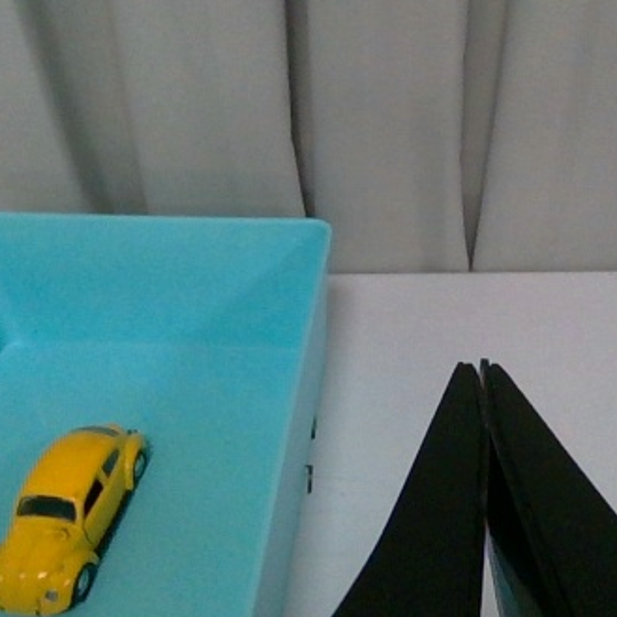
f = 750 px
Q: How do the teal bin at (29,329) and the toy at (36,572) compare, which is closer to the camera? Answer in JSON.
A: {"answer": "toy"}
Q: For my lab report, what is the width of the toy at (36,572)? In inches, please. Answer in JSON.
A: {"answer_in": 1.7}
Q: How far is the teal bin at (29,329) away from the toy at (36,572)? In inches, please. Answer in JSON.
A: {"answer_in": 8.0}
